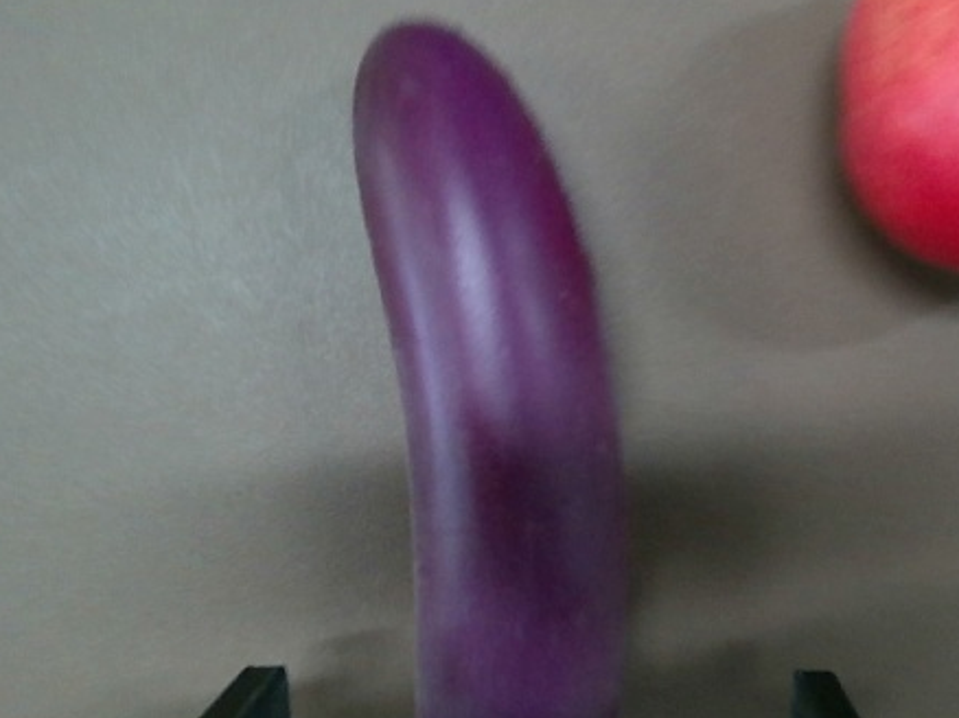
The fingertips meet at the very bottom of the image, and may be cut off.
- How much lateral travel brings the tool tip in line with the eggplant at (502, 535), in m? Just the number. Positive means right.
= -0.006
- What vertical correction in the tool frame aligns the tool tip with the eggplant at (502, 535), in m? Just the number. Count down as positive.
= -0.035
